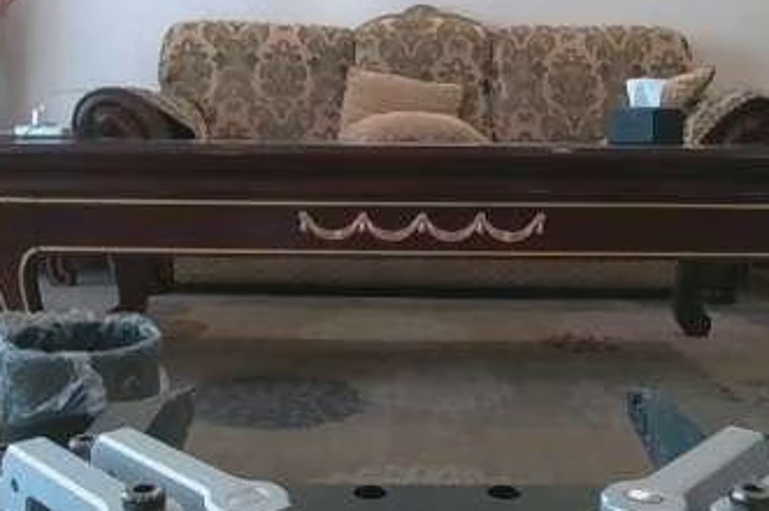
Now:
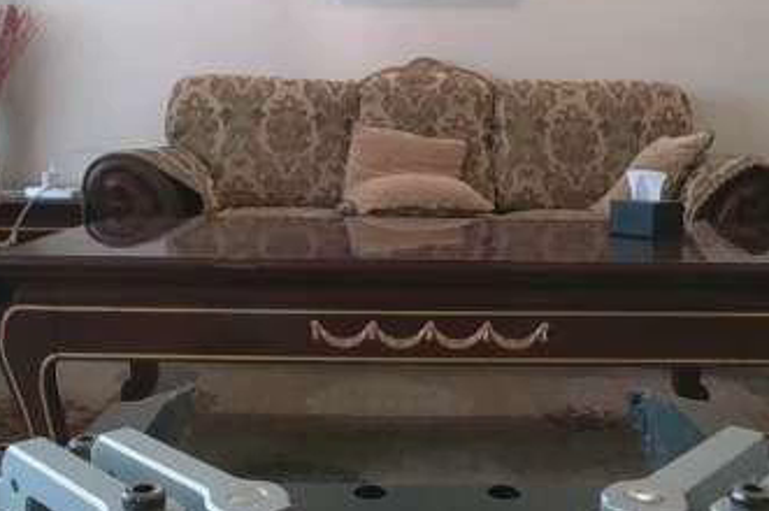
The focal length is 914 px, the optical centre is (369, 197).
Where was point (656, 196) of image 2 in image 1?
[655, 102]
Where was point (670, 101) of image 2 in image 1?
[669, 44]
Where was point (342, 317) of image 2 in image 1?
[331, 208]
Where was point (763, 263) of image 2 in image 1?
[765, 151]
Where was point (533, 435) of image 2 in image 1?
[530, 355]
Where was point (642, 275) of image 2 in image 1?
[641, 163]
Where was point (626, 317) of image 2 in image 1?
[624, 208]
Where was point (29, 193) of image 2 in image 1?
[18, 132]
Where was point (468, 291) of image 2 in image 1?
[462, 181]
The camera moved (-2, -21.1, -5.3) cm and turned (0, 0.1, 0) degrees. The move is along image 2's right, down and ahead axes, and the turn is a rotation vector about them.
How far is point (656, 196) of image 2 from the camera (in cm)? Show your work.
In image 1: (655, 102)
Lens distortion: small
Without the rotation = (655, 102) rotated by (0, -0.1, 0) degrees = (653, 102)
Disparity in y = 102 − 196 = -94 px
Pixels from centre = 102 − 197 = -95 px
Depth = (focal length × move down − pixels from centre × move ahead) / disparity = (914 × (-21.1) − (-95) × (-5.3)) / (-94) = (-19285.4 − 503.5) / (-94) = -19788.9 / (-94) = 210.5 cm
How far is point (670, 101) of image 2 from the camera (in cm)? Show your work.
In image 1: (669, 44)
Lens distortion: small
Without the rotation = (669, 44) rotated by (0, -0.1, 0) degrees = (667, 44)
Disparity in y = 44 − 101 = -57 px
Pixels from centre = 44 − 197 = -153 px
Depth = (focal length × move down − pixels from centre × move ahead) / disparity = (914 × (-21.1) − (-153) × (-5.3)) / (-57) = (-19285.4 − 810.9) / (-57) = -20096.3 / (-57) = 352.6 cm
